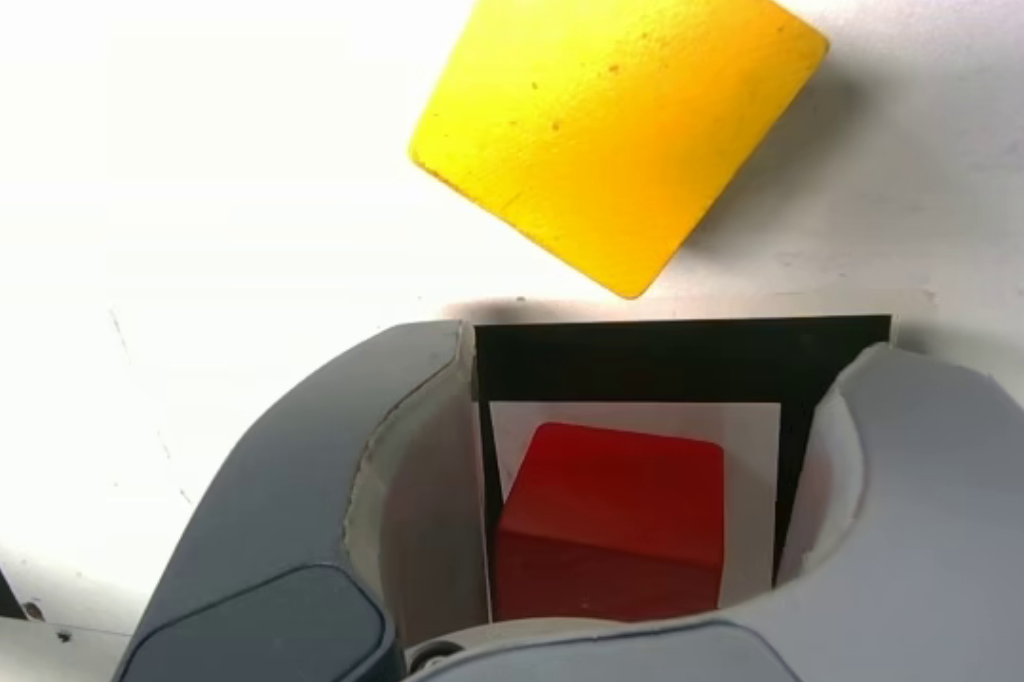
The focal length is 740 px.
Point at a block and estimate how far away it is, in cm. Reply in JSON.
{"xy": [616, 76], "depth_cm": 9.5}
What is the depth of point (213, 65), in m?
0.150
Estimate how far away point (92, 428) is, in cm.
21.0
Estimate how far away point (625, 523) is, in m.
0.134
